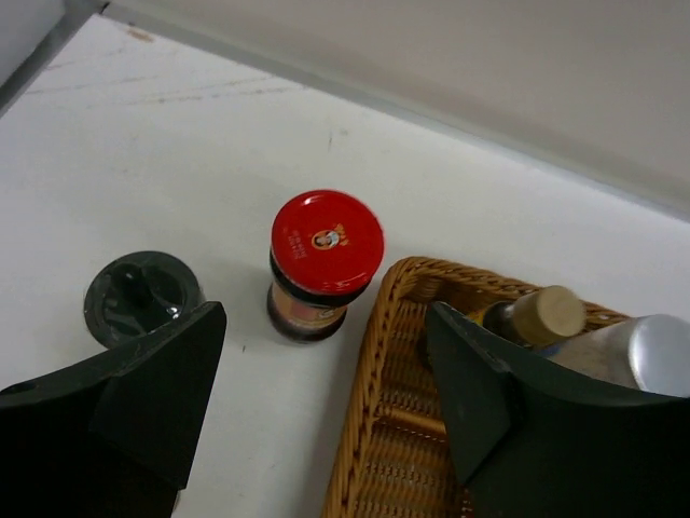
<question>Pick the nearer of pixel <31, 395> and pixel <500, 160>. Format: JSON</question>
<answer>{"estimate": "pixel <31, 395>"}</answer>
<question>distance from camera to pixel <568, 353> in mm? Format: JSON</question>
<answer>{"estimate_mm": 269}</answer>
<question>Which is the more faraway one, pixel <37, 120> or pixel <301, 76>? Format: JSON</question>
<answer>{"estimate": "pixel <301, 76>"}</answer>
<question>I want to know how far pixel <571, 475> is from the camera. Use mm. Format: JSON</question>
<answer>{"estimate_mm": 60}</answer>
